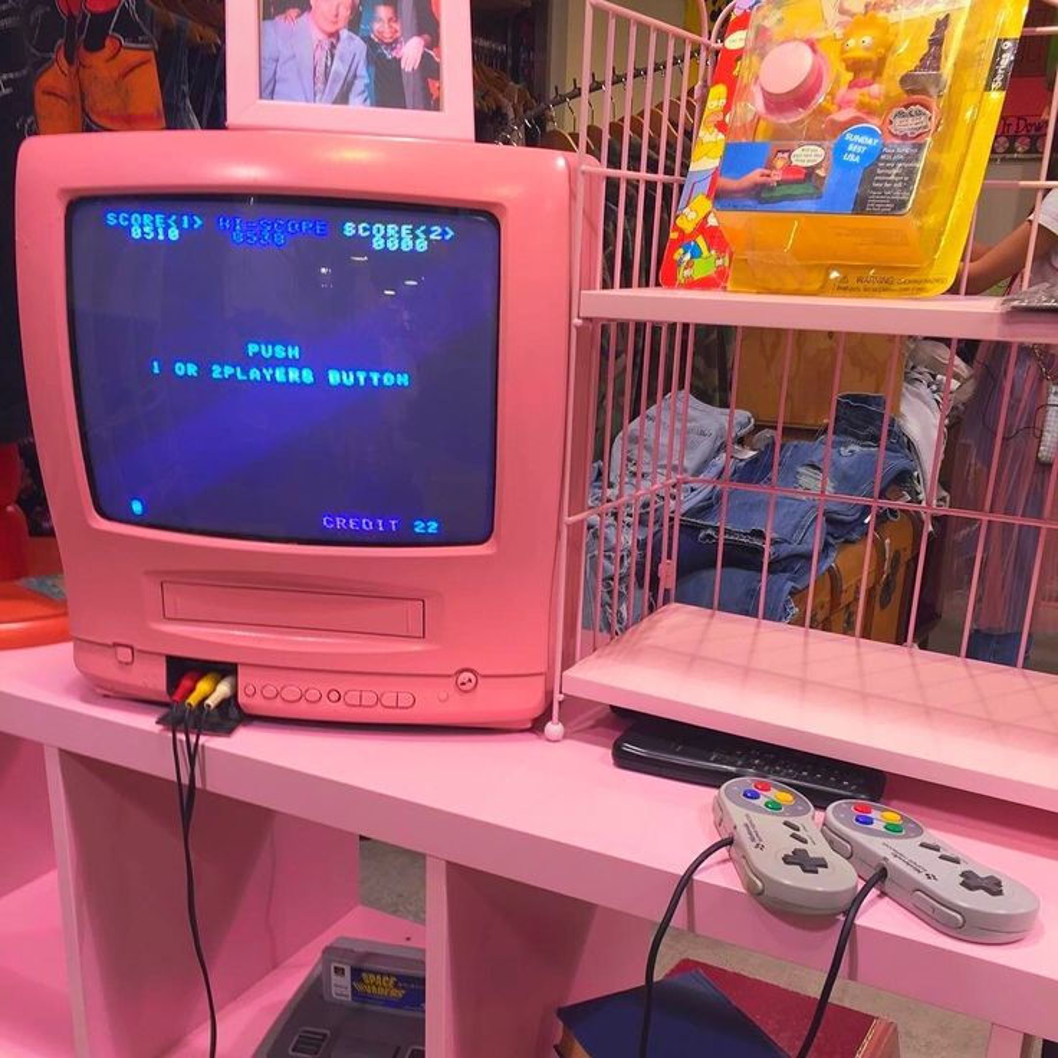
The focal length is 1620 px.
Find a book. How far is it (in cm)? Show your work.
Pixel: (672, 1024)
Edges: (562, 1024), (764, 1032)
Size in pixels = √((764 - 562)² + (1032 - 1024)²) = 202 px
Real size ≈ 14.4 cm
Depth = focal length · real size / size in pixels = 1620 · 14.4 / 202 = 115.5 cm
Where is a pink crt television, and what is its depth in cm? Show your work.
Pixel: (302, 416)
Edges: (168, 135), (453, 722)
Size in pixels = √((453 - 168)² + (722 - 135)²) = 653 px
Real size ≈ 43.4 cm
Depth = focal length · real size / size in pixels = 1620 · 43.4 / 653 = 107.7 cm
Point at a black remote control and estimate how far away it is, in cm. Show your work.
Pixel: (738, 761)
Edges: (617, 741), (884, 787)
Size in pixels = √((884 - 617)² + (787 - 741)²) = 271 px
Real size ≈ 18.0 cm
Depth = focal length · real size / size in pixels = 1620 · 18.0 / 271 = 107.6 cm
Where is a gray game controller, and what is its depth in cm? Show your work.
Pixel: (929, 873)
Edges: (828, 812), (1027, 930)
Size in pixels = √((1027 - 828)² + (930 - 812)²) = 231 px
Real size ≈ 13.3 cm
Depth = focal length · real size / size in pixels = 1620 · 13.3 / 231 = 93.3 cm
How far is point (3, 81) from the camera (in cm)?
139.7
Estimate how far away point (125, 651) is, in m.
1.14
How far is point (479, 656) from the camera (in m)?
1.10
